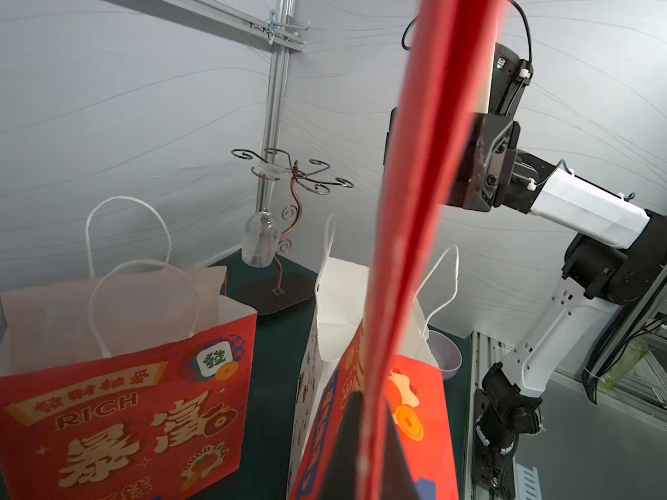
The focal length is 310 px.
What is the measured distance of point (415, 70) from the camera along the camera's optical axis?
67 mm

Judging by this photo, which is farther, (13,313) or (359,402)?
(13,313)

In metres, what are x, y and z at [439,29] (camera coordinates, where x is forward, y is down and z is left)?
(0.057, -0.040, -0.021)

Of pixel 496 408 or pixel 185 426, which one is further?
pixel 496 408

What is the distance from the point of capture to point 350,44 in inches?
29.72

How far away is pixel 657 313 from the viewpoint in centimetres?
62.6

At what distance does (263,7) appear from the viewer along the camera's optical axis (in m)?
0.738

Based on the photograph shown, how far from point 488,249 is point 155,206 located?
2.566 ft

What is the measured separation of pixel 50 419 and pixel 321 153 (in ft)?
2.434

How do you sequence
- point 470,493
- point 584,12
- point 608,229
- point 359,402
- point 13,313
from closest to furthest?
point 359,402 → point 13,313 → point 608,229 → point 470,493 → point 584,12

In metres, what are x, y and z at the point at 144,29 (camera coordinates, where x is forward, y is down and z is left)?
(0.539, -0.348, 0.315)

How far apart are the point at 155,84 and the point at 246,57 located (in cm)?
24.7

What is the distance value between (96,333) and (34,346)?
0.052m

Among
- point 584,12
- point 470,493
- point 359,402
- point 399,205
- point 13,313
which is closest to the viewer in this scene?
point 399,205

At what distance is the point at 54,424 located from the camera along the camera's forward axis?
11.73 inches

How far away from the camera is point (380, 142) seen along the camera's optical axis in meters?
0.800

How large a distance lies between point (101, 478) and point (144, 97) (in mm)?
543

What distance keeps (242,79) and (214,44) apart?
0.111 m

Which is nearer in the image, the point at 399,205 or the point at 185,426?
the point at 399,205

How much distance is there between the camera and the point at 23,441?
291mm

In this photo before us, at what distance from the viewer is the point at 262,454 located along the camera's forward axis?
503 millimetres

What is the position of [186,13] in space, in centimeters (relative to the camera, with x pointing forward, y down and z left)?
(58.9, -41.5, 27.1)

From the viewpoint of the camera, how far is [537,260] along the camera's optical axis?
71.9cm
